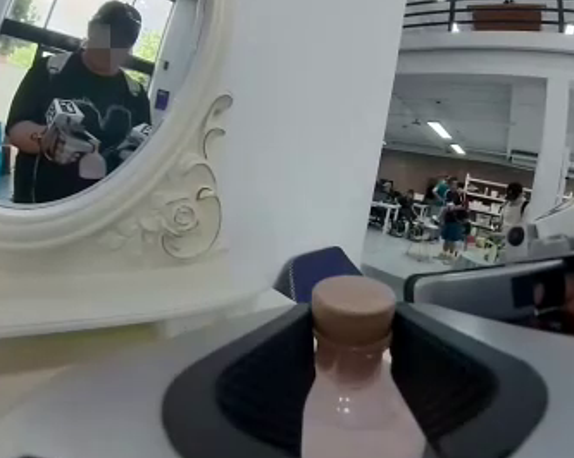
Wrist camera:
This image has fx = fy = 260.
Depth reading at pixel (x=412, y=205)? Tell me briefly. 4.80 m.
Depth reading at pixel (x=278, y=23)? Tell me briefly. 0.48 m.
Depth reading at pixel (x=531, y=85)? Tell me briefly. 1.71 m.
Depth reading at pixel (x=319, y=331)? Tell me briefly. 0.11 m.
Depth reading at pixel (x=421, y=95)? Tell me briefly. 3.32 m.
